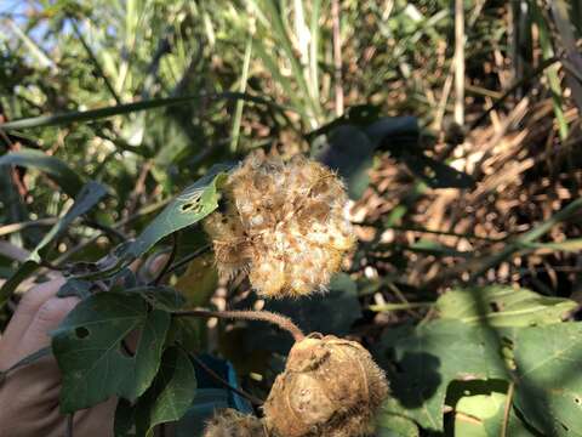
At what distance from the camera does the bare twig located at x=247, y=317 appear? 29.9 cm
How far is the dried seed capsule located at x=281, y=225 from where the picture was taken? 29.0 cm
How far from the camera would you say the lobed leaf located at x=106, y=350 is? 30.0 cm
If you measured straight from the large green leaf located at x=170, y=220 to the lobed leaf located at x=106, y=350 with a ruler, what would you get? 4.8 cm
